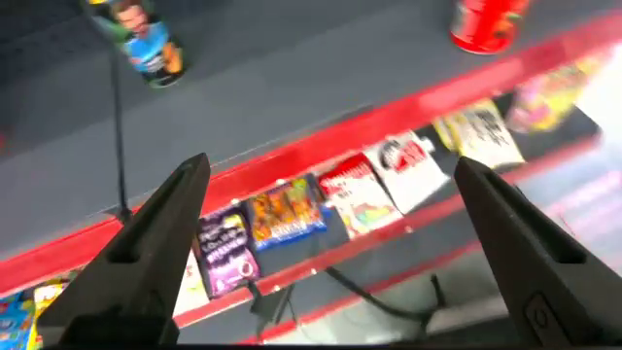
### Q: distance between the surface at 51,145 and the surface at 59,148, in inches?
0.6 in

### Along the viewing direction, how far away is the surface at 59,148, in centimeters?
38.2 cm

